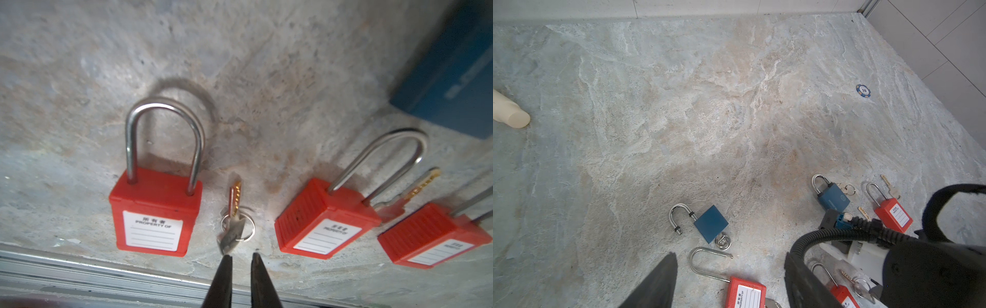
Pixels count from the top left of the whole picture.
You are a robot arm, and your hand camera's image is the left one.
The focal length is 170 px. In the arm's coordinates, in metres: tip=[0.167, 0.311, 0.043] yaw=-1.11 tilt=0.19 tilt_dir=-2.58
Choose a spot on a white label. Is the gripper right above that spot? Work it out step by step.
White label: at (152, 232)
Where the gripper would land: (234, 224)
Gap right in the picture ≈ -0.042 m
Gap up in the picture ≈ 0.016 m, ignoring height (the point only appears below the landing spot because of the viewpoint)
Picture right, in the arm's axes = (cos(yaw), sin(yaw)) = (cos(-1.11), sin(-1.11)) = (0.445, -0.896)
Picture up, in the arm's axes = (-sin(yaw), cos(yaw)) = (0.896, 0.445)
Move = gap right × picture right + gap up × picture up = -0.042 × (0.445, -0.896) + 0.016 × (0.896, 0.445) = (-0.004, 0.045) m
Goal = tip + move = (0.167, 0.311) + (-0.004, 0.045) = (0.163, 0.356) m
Length of the move = √((-0.004)² + 0.045²) = 0.045 m
Lined up (within 0.02 m)? 0.045 ≥ 0.02, so no
